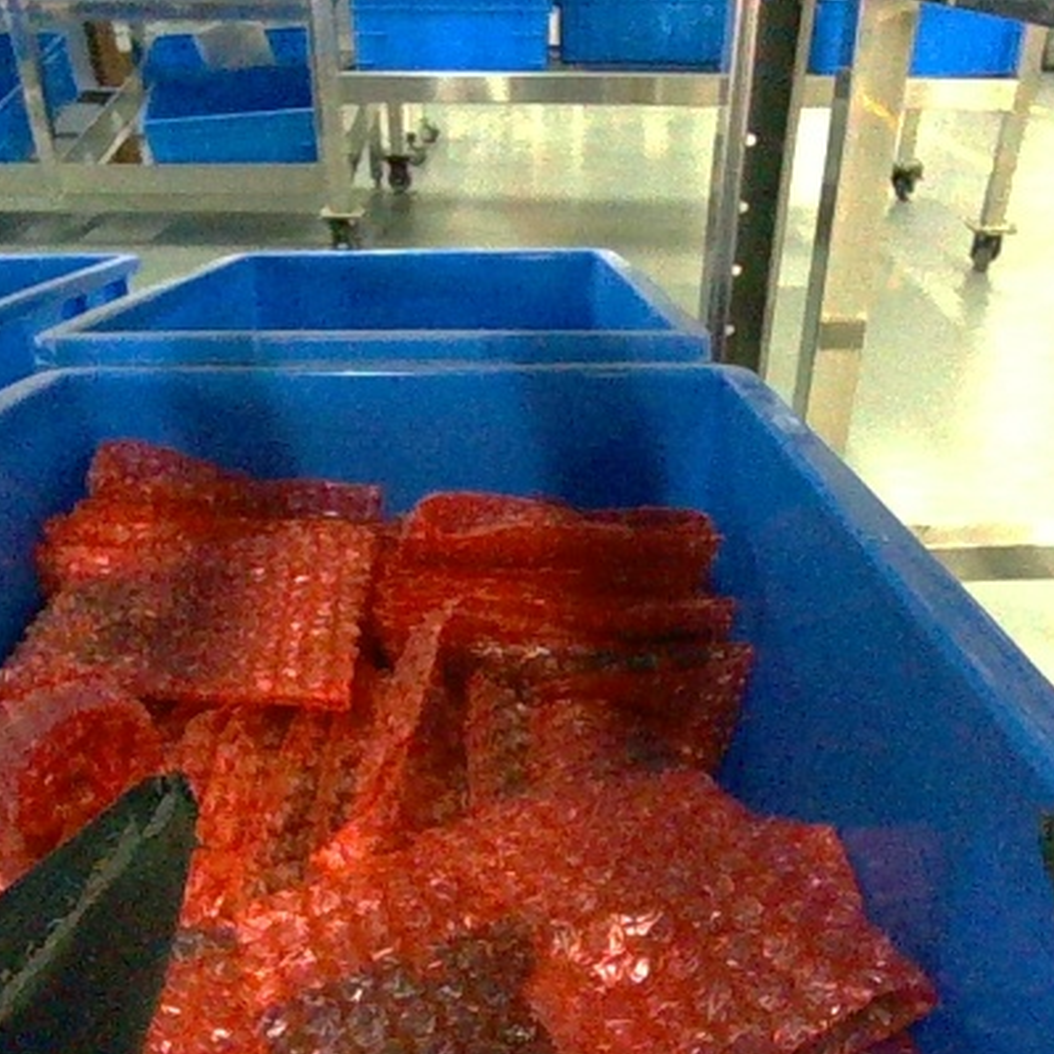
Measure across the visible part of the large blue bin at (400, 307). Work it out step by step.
Physical size ≈ 34.9 cm
Edges: (104, 307), (677, 307)
Apparent size = 677 − 104 = 573 px
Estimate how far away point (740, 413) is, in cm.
46.7
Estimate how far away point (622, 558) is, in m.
0.45
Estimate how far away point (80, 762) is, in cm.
32.5
